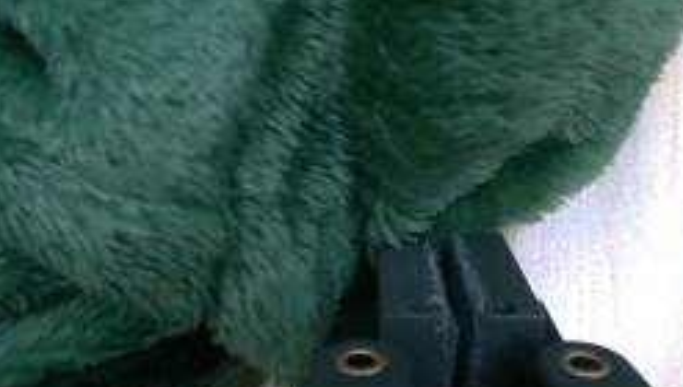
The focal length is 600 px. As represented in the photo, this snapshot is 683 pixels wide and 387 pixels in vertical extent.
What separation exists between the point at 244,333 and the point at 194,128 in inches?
1.22

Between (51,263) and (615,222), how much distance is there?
10.6cm

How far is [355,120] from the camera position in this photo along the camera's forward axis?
85mm

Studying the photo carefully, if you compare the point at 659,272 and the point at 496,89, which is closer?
the point at 496,89

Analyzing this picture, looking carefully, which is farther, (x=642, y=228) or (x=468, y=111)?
(x=642, y=228)

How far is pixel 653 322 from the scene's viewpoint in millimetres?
116

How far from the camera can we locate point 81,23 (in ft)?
0.289

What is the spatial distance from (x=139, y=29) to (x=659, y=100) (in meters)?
0.116

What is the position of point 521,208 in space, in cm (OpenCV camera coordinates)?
(2.8, 0.2, 9.2)

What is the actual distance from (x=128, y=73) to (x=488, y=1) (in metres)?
0.051

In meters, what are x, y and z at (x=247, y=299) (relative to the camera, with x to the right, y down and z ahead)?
(-0.013, 0.014, 0.081)

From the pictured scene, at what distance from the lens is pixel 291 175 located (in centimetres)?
8.3

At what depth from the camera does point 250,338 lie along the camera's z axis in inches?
3.24

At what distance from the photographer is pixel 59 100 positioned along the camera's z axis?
0.089m

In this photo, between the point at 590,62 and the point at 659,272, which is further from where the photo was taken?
the point at 659,272

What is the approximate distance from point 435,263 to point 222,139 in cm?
3.4

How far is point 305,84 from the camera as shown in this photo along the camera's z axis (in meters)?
0.083

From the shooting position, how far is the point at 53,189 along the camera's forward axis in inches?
3.13

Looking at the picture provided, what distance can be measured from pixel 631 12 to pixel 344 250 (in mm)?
51

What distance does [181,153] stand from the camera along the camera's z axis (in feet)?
0.298

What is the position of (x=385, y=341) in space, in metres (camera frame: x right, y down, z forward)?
(0.006, 0.019, 0.074)
